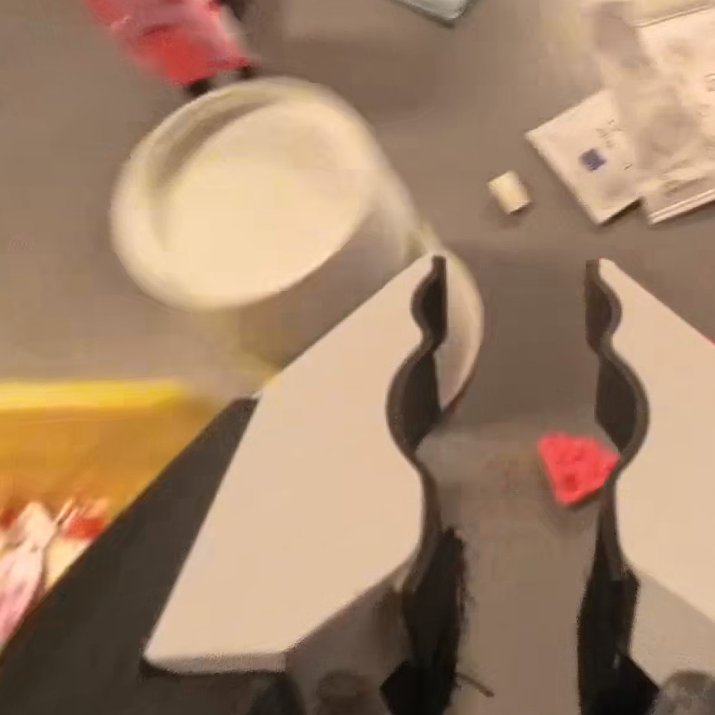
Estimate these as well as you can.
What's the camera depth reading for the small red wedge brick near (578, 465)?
226 millimeters
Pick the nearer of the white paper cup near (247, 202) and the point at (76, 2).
the white paper cup near (247, 202)
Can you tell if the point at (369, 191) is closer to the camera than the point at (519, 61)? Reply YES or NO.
YES
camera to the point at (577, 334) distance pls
246 millimeters
